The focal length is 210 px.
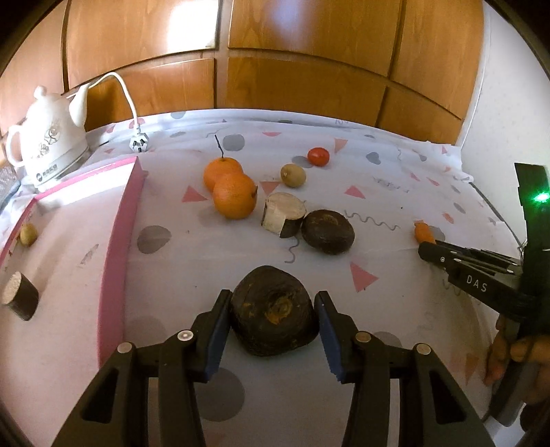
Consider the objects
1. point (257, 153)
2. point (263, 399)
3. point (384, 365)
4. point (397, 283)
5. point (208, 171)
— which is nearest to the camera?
point (384, 365)

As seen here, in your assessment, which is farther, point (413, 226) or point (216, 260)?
point (413, 226)

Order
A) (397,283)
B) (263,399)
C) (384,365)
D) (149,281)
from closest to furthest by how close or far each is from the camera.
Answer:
1. (384,365)
2. (263,399)
3. (149,281)
4. (397,283)

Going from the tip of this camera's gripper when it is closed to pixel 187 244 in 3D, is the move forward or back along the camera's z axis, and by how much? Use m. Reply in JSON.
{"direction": "forward", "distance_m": 0.022}

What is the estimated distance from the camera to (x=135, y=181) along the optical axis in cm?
17.5

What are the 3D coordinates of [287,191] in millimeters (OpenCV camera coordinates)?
(16, -50, 222)

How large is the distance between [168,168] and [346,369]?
0.257m

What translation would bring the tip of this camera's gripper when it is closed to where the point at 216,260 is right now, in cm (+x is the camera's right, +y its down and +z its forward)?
(-4.0, -1.9, 1.5)

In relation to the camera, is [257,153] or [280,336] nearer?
[280,336]

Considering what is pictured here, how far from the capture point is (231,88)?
13.39 inches

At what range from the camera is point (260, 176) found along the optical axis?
0.237 m

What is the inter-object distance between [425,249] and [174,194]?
25.5 centimetres

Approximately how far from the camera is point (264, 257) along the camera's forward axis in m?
0.154

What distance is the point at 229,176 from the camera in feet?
0.540

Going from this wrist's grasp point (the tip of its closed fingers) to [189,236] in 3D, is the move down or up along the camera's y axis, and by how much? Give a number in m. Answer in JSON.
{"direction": "up", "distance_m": 0.036}

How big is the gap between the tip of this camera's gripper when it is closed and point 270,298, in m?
0.032

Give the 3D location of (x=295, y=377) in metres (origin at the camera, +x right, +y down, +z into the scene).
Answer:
(0.012, 0.075, 0.096)

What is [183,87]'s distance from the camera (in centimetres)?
31.3

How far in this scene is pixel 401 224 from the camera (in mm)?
209

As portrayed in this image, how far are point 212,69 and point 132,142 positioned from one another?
211mm

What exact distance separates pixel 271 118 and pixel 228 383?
1.428 feet

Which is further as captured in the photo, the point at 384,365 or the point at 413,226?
the point at 413,226

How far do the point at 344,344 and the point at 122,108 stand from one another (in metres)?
0.527

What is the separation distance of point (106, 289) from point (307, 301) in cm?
11.1

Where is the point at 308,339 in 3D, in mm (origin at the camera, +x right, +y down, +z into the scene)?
(19, 53, 101)

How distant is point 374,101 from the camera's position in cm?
38.5

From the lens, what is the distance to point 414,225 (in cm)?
21.1
